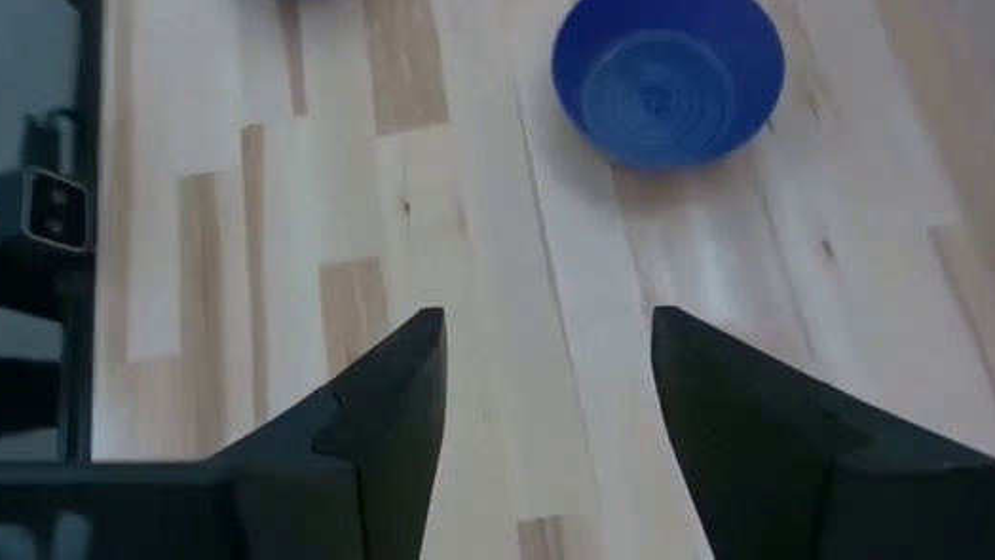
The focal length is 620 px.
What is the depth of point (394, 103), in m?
0.378
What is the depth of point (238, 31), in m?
0.408
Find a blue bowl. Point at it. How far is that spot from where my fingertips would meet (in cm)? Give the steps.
Where the fingertips would meet: pixel (549, 327), depth ≈ 10.9 cm
Blue bowl: pixel (667, 59), depth ≈ 36.2 cm
Forward = object depth - fingertip depth = 36.2 - 10.9 = 25.3 cm
Right of the fingertips ≈ 9.4 cm
Down from the fingertips ≈ -11.4 cm
Distance = √(forward² + right² + down²) = √(25.3² + 9.4² + (-11.4)²) = 29.3 cm
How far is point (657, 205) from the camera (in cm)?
34.1
